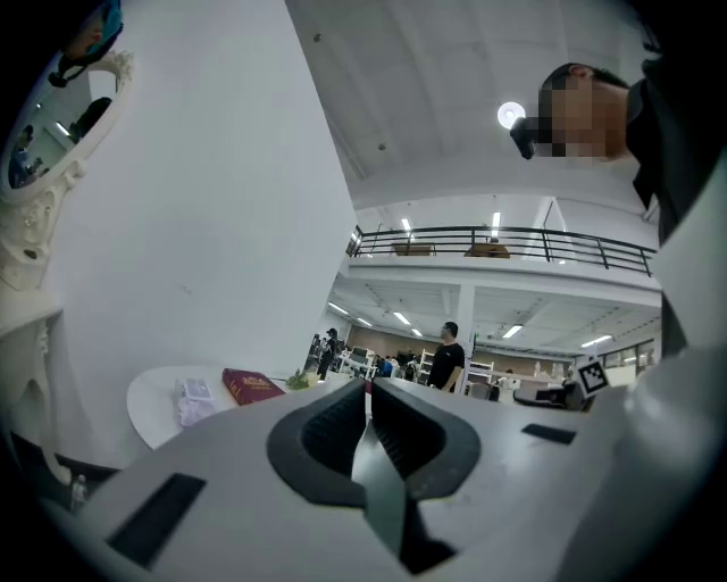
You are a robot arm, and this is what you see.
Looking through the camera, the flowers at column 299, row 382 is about 0.77 m away.
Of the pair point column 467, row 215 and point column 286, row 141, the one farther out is point column 467, row 215.
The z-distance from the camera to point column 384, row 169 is 4.67 m.
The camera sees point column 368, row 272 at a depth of 3.47 m.
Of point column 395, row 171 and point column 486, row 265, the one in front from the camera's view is point column 486, row 265.
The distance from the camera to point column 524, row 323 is 3.12 m.
